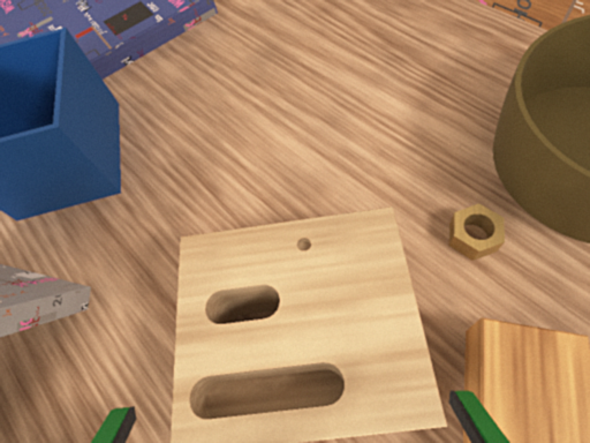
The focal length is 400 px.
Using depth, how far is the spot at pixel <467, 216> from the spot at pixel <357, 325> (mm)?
About 98 millimeters.
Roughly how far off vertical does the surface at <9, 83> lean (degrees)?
About 0°.
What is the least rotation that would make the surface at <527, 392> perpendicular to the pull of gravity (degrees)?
About 0°.
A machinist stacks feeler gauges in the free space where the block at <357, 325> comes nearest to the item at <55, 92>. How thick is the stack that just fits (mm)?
About 89 millimeters.
